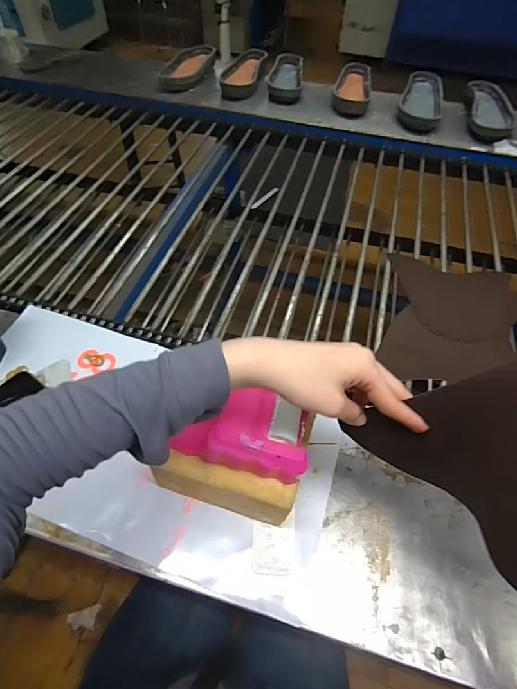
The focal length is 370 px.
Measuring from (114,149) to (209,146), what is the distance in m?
0.27

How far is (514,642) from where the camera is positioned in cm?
40.6

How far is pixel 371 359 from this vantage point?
11.08 inches

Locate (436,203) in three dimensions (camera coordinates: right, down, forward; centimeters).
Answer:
(43.3, -34.3, 89.0)

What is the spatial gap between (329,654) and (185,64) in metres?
1.52

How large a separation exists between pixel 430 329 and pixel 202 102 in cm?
98.0

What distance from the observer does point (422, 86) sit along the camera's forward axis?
1.11 metres

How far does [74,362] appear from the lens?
0.60 m

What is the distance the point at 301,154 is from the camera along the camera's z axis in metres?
1.01

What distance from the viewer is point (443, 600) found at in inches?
16.74

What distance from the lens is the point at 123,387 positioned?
0.872ft

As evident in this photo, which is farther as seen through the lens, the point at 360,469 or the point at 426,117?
the point at 426,117

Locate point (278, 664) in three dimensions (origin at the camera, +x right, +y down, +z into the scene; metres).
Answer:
(0.027, 0.442, 0.506)

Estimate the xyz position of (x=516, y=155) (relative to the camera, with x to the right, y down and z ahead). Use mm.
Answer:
(698, -512, 990)

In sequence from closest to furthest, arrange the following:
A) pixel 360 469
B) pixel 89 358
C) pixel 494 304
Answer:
pixel 360 469 < pixel 89 358 < pixel 494 304

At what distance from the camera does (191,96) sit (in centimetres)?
114.4

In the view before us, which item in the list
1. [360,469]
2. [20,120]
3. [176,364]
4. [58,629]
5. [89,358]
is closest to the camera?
[176,364]

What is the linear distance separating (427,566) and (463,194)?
85.8 centimetres

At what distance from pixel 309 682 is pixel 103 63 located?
5.348 feet

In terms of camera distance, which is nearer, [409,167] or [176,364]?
[176,364]

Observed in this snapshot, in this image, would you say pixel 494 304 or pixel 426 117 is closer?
pixel 494 304

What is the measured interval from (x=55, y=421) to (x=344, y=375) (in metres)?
0.21

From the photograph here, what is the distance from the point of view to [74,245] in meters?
0.81
